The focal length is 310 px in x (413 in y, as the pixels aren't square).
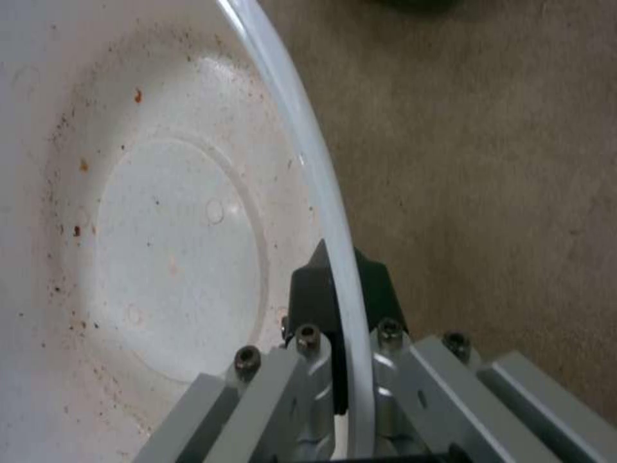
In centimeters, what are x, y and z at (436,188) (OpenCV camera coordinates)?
(27.0, -6.7, 64.5)

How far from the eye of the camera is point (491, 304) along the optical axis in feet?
2.038

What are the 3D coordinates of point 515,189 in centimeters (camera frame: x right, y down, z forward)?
(40.1, -6.1, 59.2)

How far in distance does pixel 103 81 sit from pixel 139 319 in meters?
0.113

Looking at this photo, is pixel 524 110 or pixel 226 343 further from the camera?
pixel 524 110

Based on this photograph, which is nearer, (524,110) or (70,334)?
(70,334)

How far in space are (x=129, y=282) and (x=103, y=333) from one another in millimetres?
32

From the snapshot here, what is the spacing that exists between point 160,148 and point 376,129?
0.565m

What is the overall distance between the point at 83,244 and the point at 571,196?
0.727m

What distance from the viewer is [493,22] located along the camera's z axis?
58.4 centimetres

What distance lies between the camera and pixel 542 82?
1.851 ft

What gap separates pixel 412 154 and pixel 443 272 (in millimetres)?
198

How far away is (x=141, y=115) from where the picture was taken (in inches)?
7.41

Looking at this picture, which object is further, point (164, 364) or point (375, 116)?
point (375, 116)

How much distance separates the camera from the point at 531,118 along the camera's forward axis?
0.574m

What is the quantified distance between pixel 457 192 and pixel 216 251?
1.888 ft

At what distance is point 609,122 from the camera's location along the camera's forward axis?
53.3 centimetres

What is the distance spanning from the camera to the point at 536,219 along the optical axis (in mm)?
581

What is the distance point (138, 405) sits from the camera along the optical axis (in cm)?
20.0

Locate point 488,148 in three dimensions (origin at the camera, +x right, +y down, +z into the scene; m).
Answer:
(0.357, -0.122, 0.605)

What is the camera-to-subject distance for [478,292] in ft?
2.061
